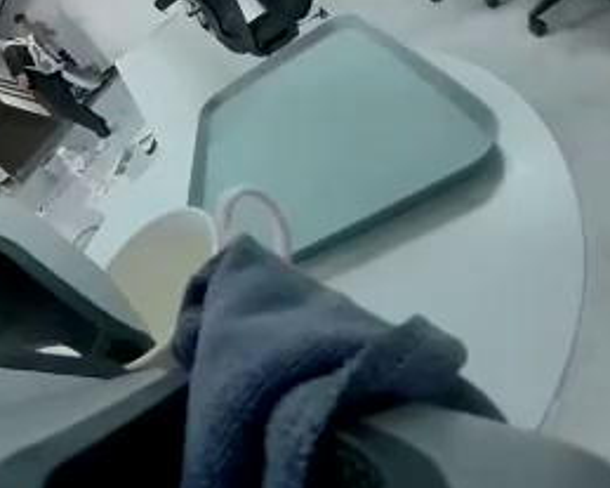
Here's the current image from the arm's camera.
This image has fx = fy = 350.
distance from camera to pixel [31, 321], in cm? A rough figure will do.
12 centimetres
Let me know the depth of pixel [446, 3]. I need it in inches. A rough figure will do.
61 inches
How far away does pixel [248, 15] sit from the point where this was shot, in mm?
1342 millimetres
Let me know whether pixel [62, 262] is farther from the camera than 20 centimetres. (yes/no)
No
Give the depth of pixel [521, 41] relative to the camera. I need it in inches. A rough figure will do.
46 inches
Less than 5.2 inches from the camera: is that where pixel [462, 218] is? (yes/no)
No
